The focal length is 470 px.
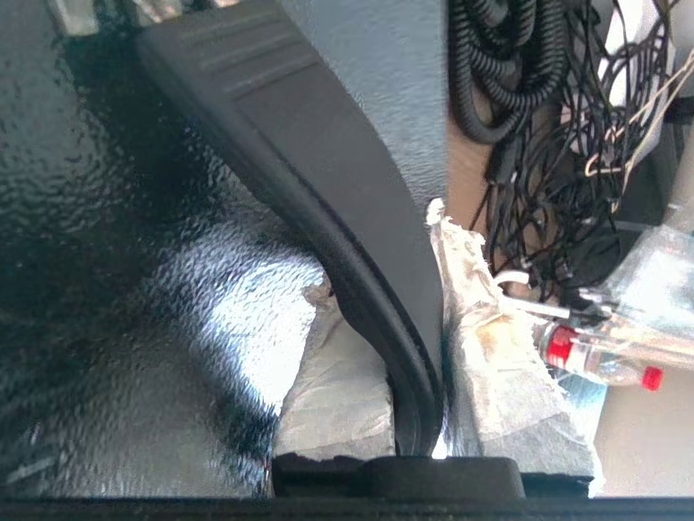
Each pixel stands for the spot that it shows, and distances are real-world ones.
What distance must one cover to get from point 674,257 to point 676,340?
10.3 centimetres

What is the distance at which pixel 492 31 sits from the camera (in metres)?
0.464

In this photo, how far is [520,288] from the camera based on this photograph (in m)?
0.709

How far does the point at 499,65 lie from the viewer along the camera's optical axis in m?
0.486

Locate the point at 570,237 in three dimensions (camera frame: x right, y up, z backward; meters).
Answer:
(0.362, 0.037, -0.736)

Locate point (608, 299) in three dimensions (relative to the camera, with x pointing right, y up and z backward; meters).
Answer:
(0.336, -0.051, -0.581)

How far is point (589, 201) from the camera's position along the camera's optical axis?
709 millimetres

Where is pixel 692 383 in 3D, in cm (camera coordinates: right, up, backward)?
(52.6, -18.8, -67.7)

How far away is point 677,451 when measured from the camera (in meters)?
0.679

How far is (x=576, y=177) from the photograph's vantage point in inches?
26.40

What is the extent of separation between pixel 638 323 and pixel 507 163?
0.850 ft

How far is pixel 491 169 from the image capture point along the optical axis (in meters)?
0.573

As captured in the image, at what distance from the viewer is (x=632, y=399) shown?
74.1 centimetres

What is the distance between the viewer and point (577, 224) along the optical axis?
719mm
